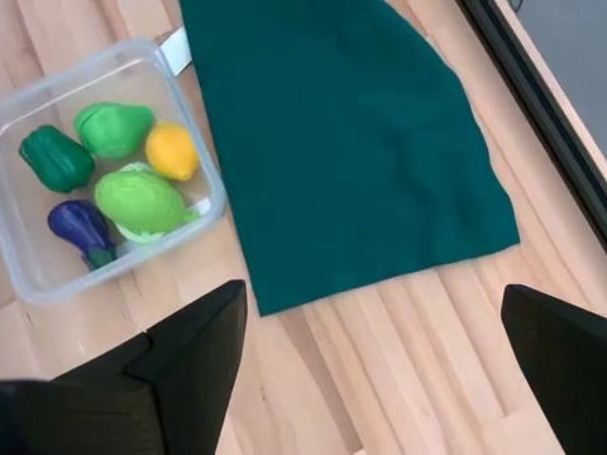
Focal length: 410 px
Does hugging the right side of the frame give more or less clearance from the purple eggplant than hugging the left side?
More.

Numbering the items starting from the image's left edge, which gets number 1, the purple eggplant or the yellow toy?
The purple eggplant.

If you covered the left half of this photo with your hand, would most of the yellow toy still be visible?
No.

